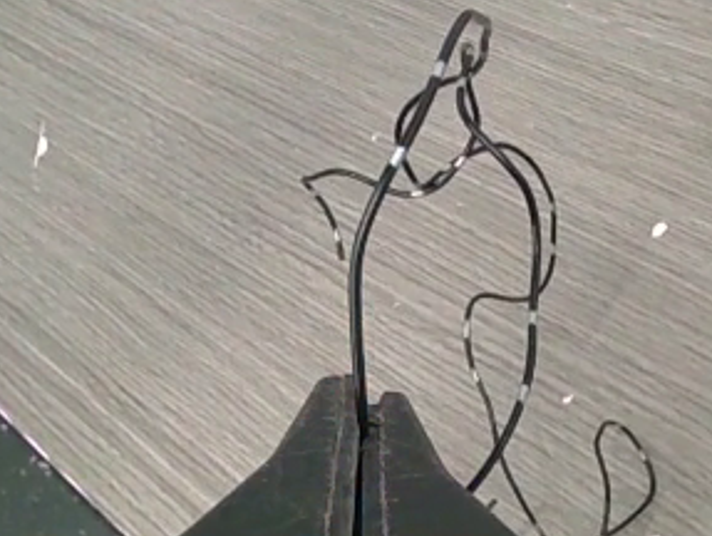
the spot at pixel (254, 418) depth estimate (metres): 0.347
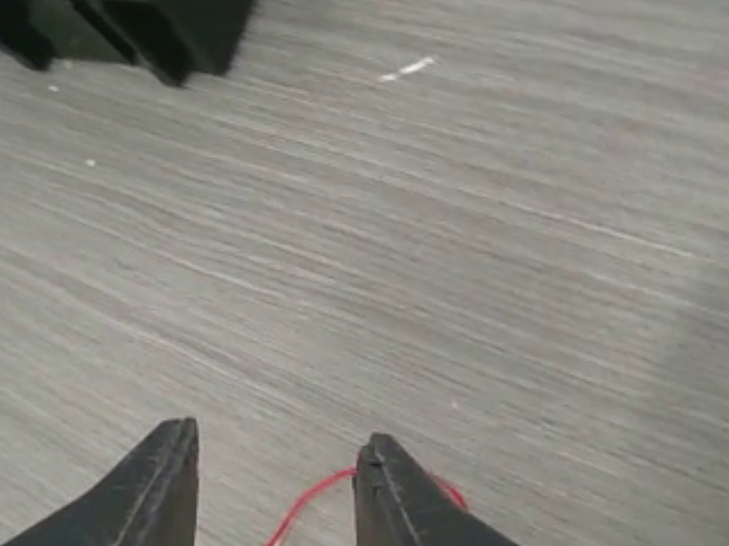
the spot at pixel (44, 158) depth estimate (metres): 0.441
